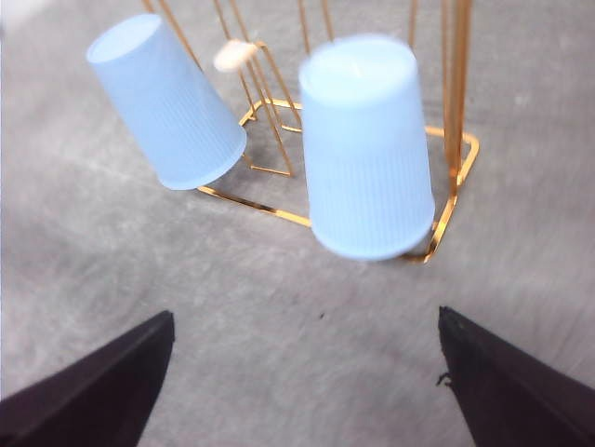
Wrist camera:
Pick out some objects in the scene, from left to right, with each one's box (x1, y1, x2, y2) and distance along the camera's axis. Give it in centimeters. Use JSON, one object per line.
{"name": "light blue cup", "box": [86, 14, 246, 190], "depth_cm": 30.3}
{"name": "gold wire rack", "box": [156, 0, 480, 263], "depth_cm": 34.5}
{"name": "light blue cup", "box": [299, 34, 435, 260], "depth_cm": 21.5}

